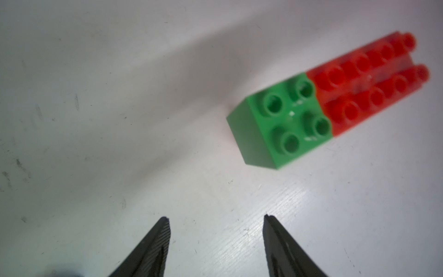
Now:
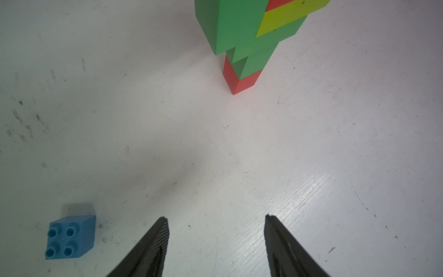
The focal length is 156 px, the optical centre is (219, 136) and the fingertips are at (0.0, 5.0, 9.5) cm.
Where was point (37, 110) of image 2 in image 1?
[17, 154]
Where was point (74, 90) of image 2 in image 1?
[64, 132]
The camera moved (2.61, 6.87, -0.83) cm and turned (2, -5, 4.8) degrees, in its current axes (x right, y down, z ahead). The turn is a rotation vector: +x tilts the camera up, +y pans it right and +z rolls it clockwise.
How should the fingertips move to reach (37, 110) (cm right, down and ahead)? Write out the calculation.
Same point in image 1: (17, 154)
Lens distortion: small
Corrected for the turn = (17, 154) rotated by (-2, 5, -4.8) degrees = (51, 172)
Shift in y = 172 - 110 = 62 px
Pixels from centre = 172 - 136 = 36 px
Depth = (focal length × move down - pixels from centre × move ahead) / shift = (156 × 6.87 - 36 × (-0.83)) / 62 = (1071.72 - (-29.88)) / 62 = 1101.6 / 62 = 17.8 cm
Right of the camera ≈ -20.8 cm
Down from the camera ≈ -2.8 cm
Offset = (right, down, depth) - fingertips = (-20.8, -2.8, 17.8) - (0.0, 5.0, 9.5) = (-20.8, -7.8, 8.3) cm
Would the fingertips close on that exact spot? no
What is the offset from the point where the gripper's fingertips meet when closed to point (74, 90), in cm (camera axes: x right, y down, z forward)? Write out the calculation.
Same point in image 1: (64, 132)
Lens distortion: small
Corrected for the turn = (64, 132) rotated by (-2, 5, -4.8) degrees = (89, 149)
Shift in y = 149 - 90 = 59 px
Pixels from centre = 149 - 136 = 13 px
Depth = (focal length × move down - pixels from centre × move ahead) / shift = (156 × 6.87 - 13 × (-0.83)) / 59 = (1071.72 - (-10.79)) / 59 = 1082.51 / 59 = 18.3 cm
Right of the camera ≈ -17.1 cm
Down from the camera ≈ -5.1 cm
Offset = (right, down, depth) - fingertips = (-17.1, -5.1, 18.3) - (0.0, 5.0, 9.5) = (-17.1, -10.1, 8.8) cm
Would the fingertips close on that exact spot? no
